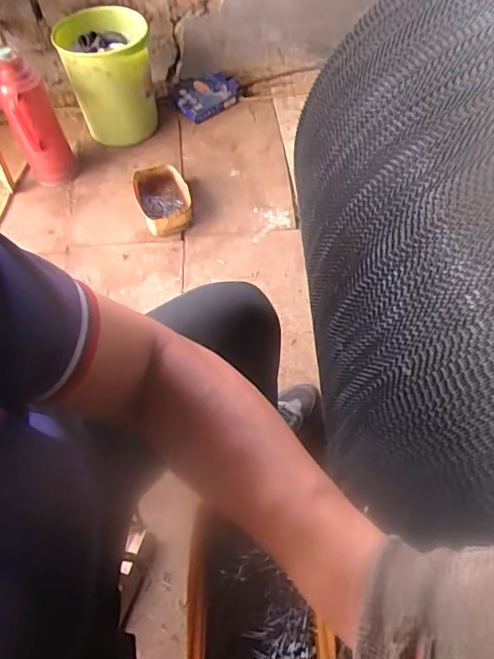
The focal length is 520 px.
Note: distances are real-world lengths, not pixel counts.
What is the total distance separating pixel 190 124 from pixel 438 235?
1.139m

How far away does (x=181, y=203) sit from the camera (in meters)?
1.287

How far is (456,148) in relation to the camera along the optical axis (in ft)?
1.558

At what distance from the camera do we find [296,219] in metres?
1.256

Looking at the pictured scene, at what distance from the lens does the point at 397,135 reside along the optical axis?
0.541 m

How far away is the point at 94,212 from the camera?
4.179 feet

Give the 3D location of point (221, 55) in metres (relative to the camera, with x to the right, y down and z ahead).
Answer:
(-0.074, -0.801, 1.488)

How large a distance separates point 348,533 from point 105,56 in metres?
1.175

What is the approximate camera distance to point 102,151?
4.557ft

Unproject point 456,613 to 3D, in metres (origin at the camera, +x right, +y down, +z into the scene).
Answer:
(0.101, 0.137, 0.258)

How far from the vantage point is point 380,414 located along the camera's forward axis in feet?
1.534

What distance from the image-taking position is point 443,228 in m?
0.456

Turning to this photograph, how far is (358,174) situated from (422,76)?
118 millimetres

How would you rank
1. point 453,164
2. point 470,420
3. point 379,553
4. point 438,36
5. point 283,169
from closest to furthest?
point 379,553
point 470,420
point 453,164
point 438,36
point 283,169

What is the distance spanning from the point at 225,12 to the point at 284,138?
383 mm

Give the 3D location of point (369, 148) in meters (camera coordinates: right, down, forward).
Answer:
(0.138, -0.204, 0.576)

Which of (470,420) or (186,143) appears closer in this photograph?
(470,420)

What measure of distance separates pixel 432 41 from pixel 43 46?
1180 mm

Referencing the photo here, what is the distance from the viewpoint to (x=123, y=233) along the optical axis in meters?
1.243

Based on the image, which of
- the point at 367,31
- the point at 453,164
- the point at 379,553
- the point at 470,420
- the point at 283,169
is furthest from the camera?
the point at 283,169

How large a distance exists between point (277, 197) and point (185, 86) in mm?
463

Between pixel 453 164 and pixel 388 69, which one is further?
pixel 388 69

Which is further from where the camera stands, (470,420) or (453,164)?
(453,164)
